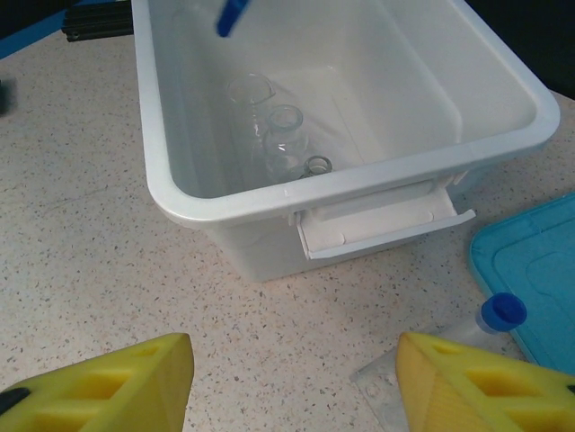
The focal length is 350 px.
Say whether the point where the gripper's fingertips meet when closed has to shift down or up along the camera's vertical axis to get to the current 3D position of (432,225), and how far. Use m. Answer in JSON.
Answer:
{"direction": "up", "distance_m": 0.032}

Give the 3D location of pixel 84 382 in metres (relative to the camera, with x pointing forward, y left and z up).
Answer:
(0.070, 0.041, -0.033)

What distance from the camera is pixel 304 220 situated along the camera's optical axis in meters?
0.20

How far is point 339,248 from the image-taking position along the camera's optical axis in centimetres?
18.1

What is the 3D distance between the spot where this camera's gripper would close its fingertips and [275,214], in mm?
92

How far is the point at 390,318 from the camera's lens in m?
0.31

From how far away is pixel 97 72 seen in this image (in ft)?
1.59

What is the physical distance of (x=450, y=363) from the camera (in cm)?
7.1

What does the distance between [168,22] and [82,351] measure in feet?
1.00

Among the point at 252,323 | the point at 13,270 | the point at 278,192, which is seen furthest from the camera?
the point at 13,270

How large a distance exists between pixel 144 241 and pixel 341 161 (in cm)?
22.7

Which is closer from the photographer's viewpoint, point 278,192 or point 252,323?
point 278,192

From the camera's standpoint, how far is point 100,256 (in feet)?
1.14

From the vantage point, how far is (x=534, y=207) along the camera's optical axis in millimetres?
352

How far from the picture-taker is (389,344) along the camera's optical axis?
0.992 ft

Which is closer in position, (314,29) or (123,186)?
(123,186)

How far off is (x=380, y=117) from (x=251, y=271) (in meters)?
0.22

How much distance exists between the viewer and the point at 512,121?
0.713 feet

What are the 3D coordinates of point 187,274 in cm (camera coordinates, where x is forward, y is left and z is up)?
(33.6, 9.7, -5.3)

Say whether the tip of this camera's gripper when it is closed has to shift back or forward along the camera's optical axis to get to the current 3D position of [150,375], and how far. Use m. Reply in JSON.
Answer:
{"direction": "back", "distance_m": 0.025}

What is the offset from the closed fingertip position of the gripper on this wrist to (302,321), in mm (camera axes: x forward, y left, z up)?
(220, -11, -56)

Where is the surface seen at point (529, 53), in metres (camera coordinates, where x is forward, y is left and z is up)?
(0.452, -0.313, 0.215)

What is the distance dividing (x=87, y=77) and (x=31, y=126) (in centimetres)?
10.0

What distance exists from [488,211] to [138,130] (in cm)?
41.0

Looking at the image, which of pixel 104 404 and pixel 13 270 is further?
pixel 13 270

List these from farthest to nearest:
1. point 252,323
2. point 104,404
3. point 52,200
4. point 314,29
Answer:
point 314,29 → point 52,200 → point 252,323 → point 104,404

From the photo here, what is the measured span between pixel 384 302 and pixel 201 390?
6.84 inches
